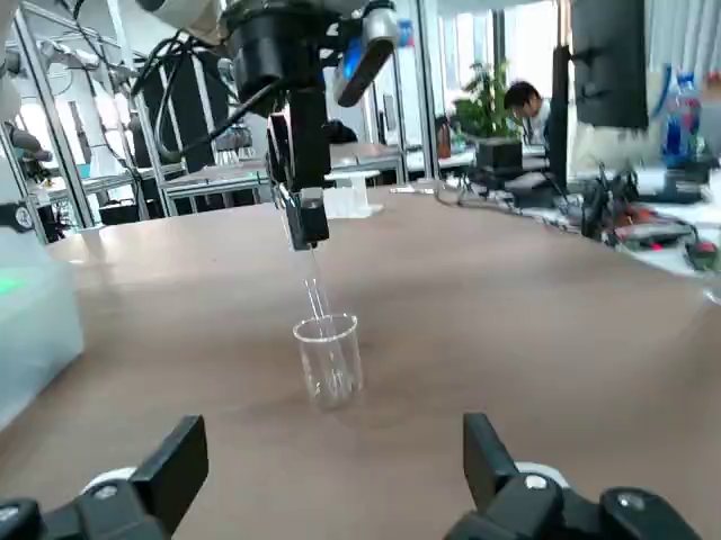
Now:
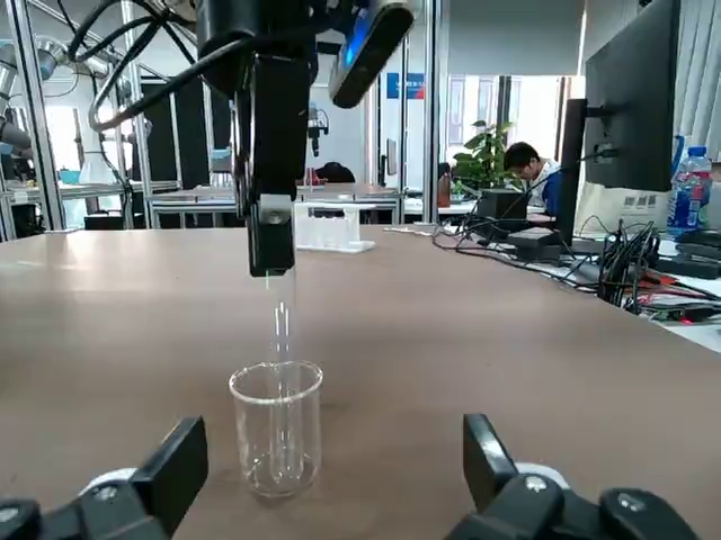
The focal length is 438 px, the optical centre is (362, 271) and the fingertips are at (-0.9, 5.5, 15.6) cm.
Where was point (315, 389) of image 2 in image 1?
[353, 330]
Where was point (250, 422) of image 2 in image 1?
[311, 357]
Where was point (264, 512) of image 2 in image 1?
[328, 415]
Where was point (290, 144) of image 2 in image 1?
[318, 150]
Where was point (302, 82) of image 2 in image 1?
[320, 105]
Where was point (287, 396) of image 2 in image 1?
[334, 336]
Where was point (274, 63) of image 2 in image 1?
[299, 96]
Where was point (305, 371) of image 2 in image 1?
[342, 320]
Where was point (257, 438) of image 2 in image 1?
[315, 370]
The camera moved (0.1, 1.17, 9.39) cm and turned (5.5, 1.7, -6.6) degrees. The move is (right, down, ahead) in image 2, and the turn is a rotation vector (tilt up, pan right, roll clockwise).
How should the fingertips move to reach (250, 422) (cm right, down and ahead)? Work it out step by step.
Same point in image 1: (311, 357)
Lens distortion: small
Corrected for the turn = (311, 357) rotated by (-5.5, -1.7, 6.6) degrees = (284, 395)
Shift in x = 284 - 250 = 34 px
Pixels from centre = 284 - 362 = -78 px
Depth = (focal length · move right - pixels from centre · move ahead) / shift = (438 · 0.1 - (-78) · 9.39) / 34 = (43.8 - (-732.42)) / 34 = 776.22 / 34 = 22.8 cm
Right of the camera = (x - centre x) · depth / focal length = (250 - 362) · 22.8 / 438 = -5.8 cm
Down from the camera = (y - centre y) · depth / focal length = (422 - 271) · 22.8 / 438 = 7.9 cm
Offset = (right, down, depth) - fingertips = (-5.8, 7.9, 22.8) - (-0.9, 5.5, 15.6) = (-4.9, 2.4, 7.2) cm
Between the fingers? no
